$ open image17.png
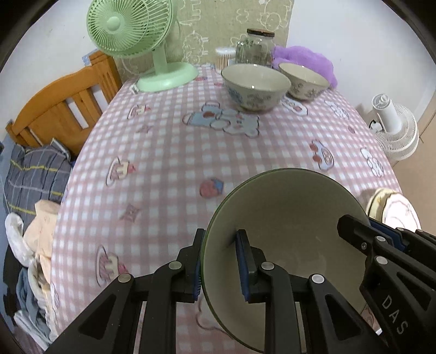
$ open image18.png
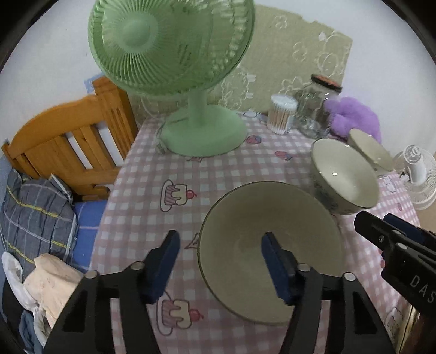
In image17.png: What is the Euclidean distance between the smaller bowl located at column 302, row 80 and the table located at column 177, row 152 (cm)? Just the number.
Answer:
27.9
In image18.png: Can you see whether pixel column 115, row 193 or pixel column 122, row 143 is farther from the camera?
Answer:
pixel column 122, row 143
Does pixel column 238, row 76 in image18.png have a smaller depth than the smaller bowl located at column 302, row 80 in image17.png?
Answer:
no
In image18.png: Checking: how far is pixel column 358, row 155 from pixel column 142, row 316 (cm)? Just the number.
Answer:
31.1
